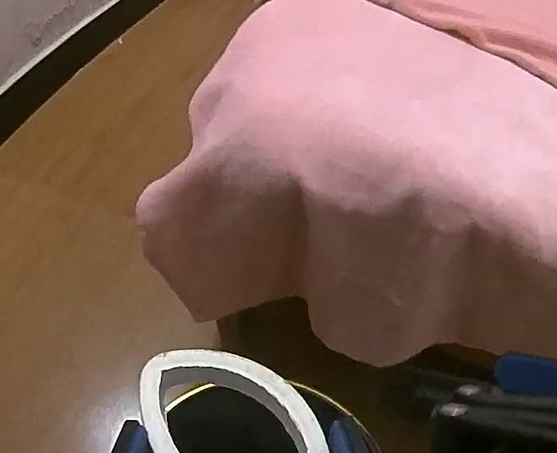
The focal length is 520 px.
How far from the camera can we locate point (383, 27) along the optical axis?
554mm

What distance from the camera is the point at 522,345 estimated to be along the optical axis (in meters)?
0.44

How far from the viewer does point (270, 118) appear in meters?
0.38

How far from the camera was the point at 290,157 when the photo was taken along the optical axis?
0.37m

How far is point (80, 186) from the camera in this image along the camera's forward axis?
85.3 centimetres

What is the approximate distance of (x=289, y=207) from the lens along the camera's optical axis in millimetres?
381

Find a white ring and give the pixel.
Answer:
[232,449]

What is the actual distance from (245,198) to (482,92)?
29.1 centimetres

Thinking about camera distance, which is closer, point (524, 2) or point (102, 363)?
point (102, 363)

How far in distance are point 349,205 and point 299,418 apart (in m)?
0.26

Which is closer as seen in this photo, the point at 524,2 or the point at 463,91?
the point at 463,91

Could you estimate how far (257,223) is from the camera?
15.57 inches

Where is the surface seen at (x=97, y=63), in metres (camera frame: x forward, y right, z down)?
(1.113, -0.406, -0.389)

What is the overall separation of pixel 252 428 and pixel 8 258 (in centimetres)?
49.4

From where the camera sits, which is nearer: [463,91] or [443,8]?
[463,91]

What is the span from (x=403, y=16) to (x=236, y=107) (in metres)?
0.32

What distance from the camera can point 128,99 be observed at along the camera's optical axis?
40.68 inches

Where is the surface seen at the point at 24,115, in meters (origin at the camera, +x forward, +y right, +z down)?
(0.942, -0.499, -0.237)
